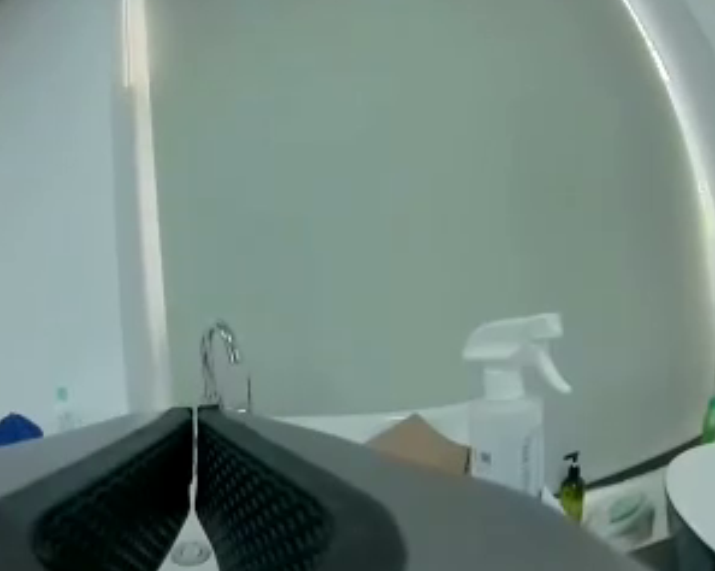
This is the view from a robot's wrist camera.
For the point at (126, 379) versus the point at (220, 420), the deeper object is the point at (126, 379).
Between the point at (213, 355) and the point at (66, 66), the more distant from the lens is the point at (66, 66).
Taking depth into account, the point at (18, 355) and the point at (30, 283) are 239 mm apart.
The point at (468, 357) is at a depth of 334 mm.
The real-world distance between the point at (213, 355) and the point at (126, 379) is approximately 299 mm.
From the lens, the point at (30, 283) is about 758 mm away.
